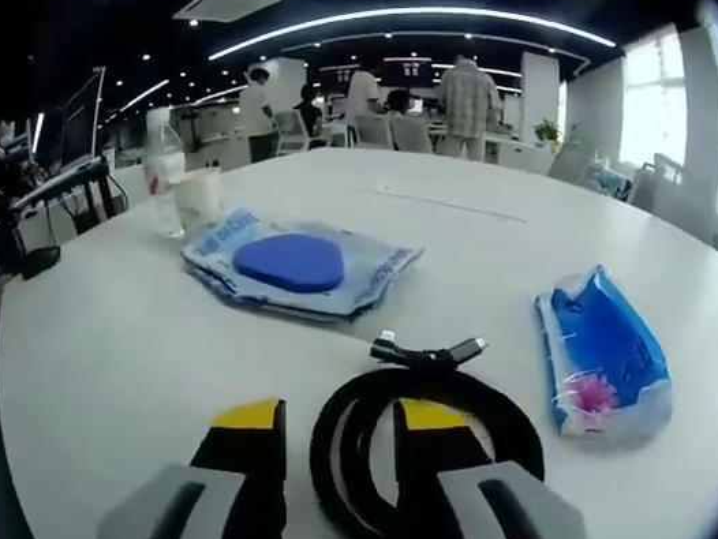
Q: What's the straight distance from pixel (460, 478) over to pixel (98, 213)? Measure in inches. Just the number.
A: 76.1
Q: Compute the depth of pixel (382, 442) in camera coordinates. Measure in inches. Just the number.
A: 4.6
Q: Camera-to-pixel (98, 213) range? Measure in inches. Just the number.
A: 45.6
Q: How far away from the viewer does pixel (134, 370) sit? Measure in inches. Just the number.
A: 5.5
